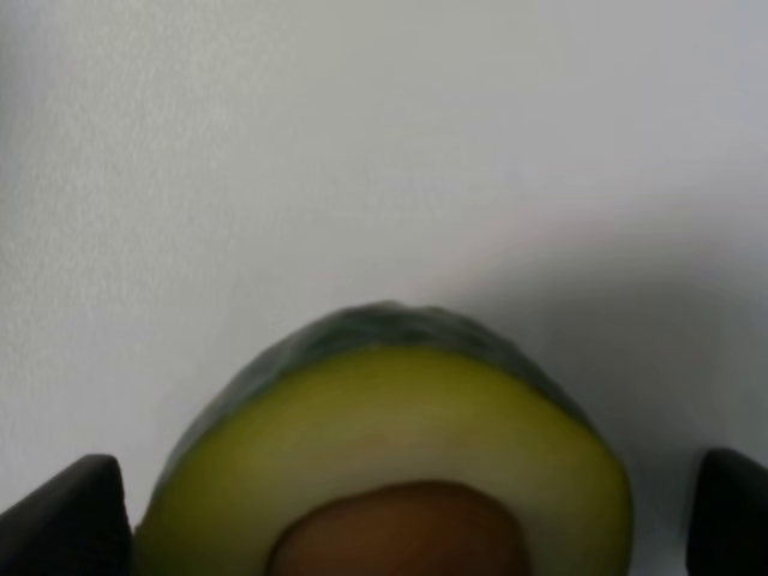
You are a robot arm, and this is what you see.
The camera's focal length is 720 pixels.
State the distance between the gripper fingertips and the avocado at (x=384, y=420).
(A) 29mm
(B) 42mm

B

